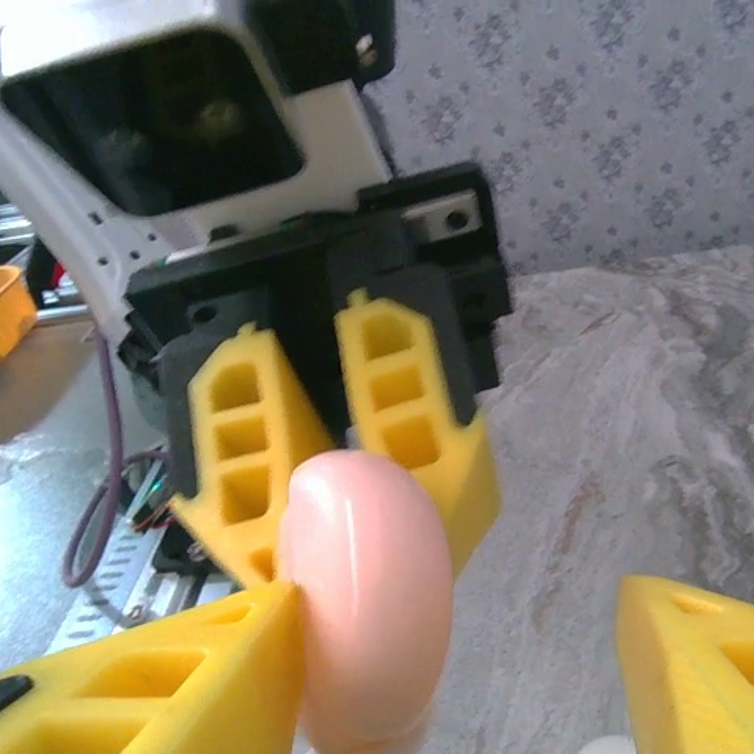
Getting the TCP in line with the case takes 0.014 meters left and 0.011 meters up.
